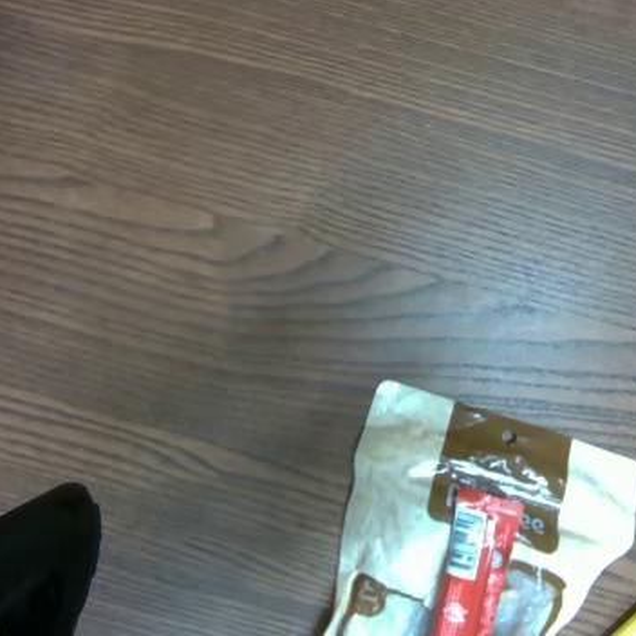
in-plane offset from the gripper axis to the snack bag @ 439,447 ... 0.02 m to the right, then 0.13 m down
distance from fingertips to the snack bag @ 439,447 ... 0.22 m
